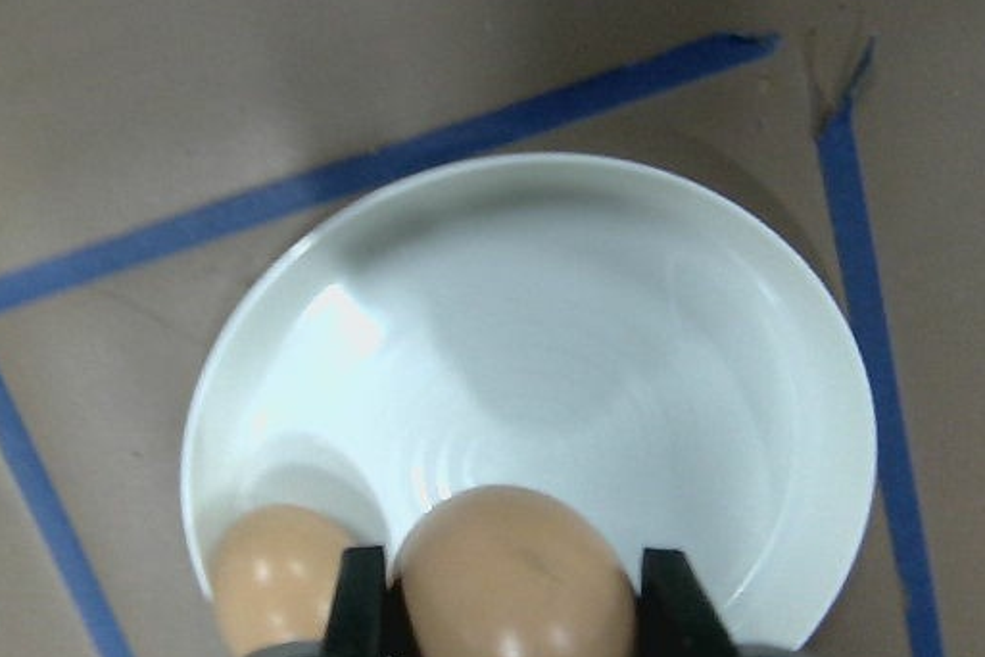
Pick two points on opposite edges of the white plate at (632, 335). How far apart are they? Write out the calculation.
Actual size ≈ 17.2 cm
Edge pixels: (208, 357), (872, 418)
Apparent size = √((872 - 208)² + (418 - 357)²) = 667 px
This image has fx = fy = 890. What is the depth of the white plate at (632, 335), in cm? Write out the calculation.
Depth = focal length × actual size / apparent size = 890 × 17.2 / 667 = 23.0 cm
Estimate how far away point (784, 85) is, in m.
0.23
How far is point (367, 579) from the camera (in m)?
0.14
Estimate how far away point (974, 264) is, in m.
0.24
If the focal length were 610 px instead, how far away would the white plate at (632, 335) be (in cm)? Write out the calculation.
Depth = focal length × actual size / apparent size = 610 × 17.2 / 667 = 15.7 cm
